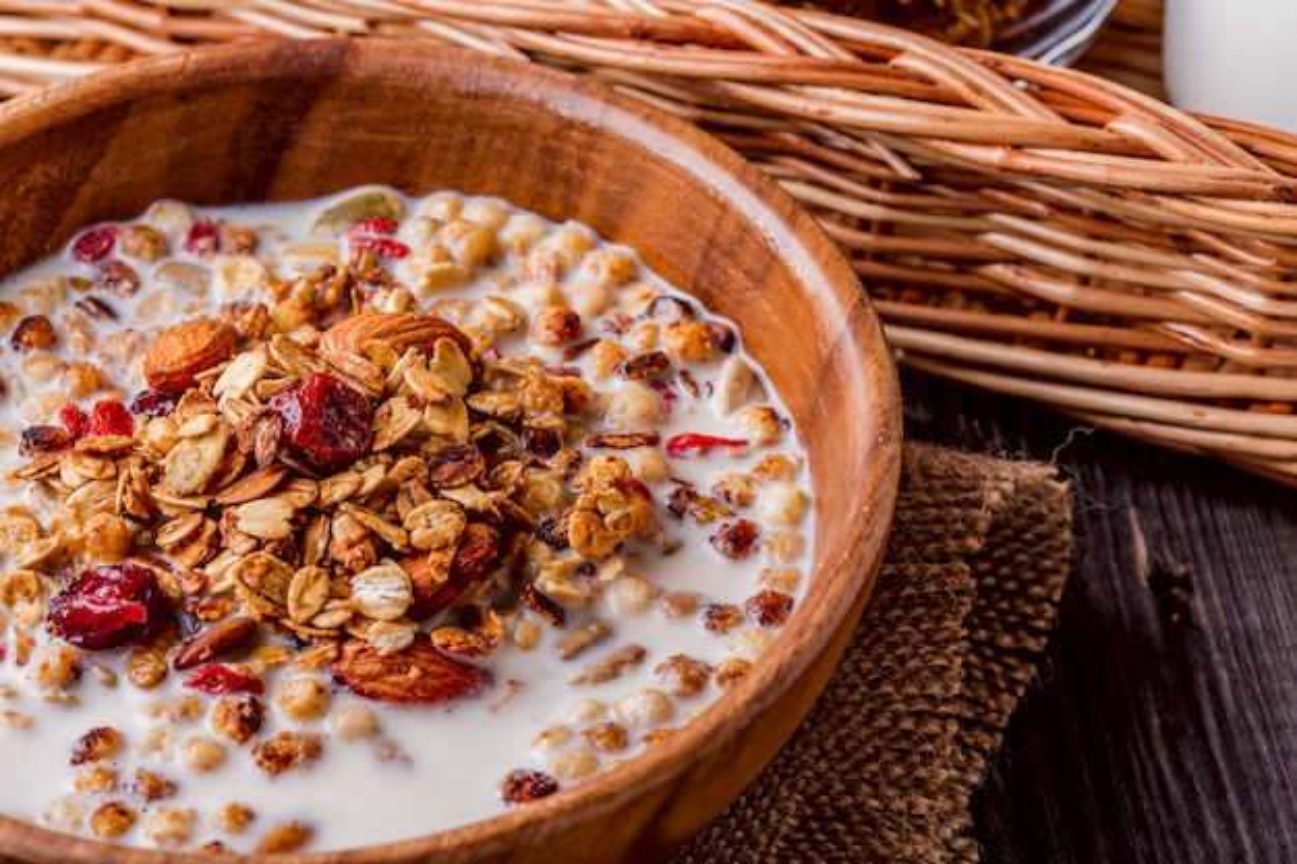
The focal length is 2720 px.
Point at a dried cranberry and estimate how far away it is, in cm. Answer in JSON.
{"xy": [106, 608], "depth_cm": 36.6}
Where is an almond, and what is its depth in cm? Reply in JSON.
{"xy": [407, 674], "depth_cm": 36.6}
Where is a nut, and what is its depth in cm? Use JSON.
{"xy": [388, 334], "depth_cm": 39.9}
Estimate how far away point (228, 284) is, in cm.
42.8
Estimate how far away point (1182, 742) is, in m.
0.435
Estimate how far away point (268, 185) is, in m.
0.445
